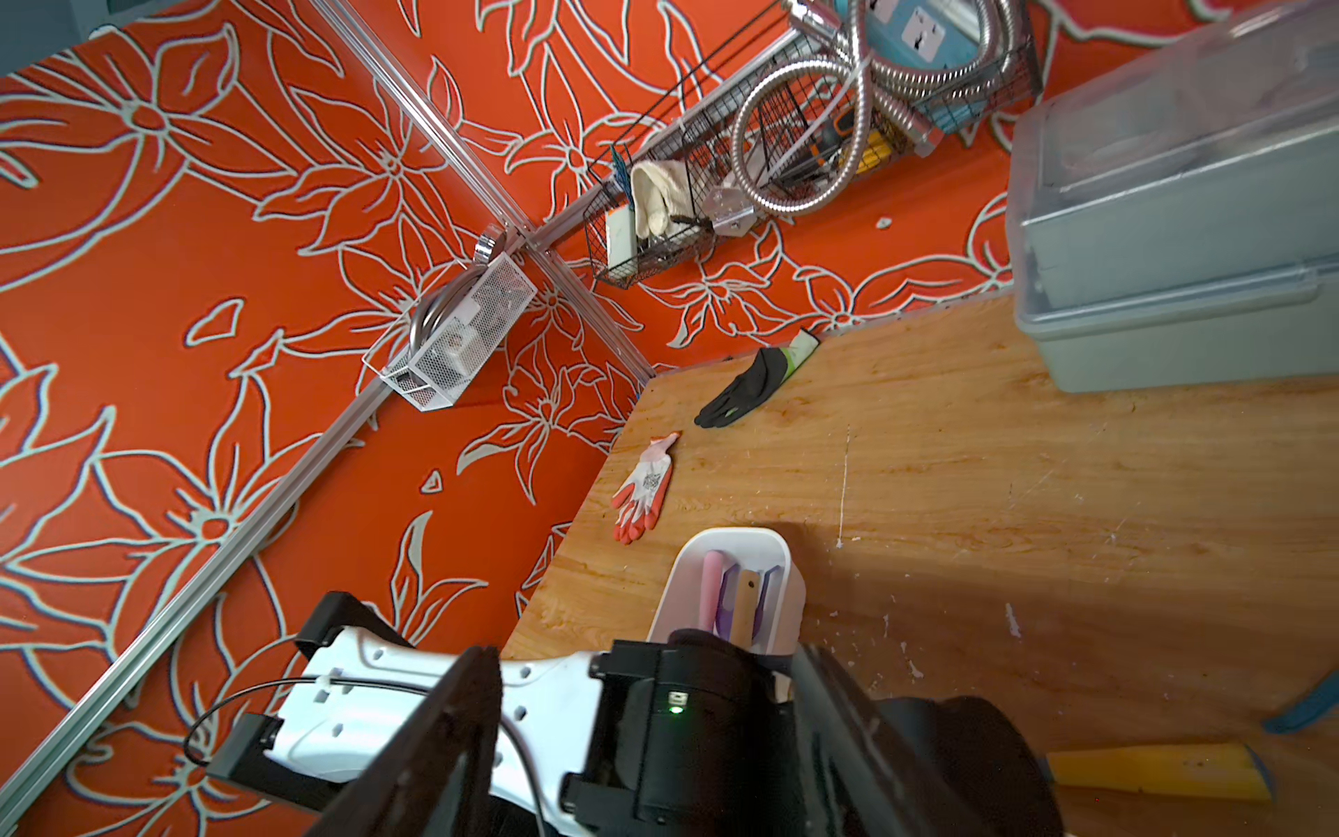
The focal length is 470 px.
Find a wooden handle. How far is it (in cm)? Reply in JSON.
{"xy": [750, 582], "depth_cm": 56.6}
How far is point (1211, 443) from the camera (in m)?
0.390
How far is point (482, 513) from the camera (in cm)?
87.3
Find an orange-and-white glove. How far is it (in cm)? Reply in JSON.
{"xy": [639, 498], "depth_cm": 83.4}
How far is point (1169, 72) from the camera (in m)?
0.379
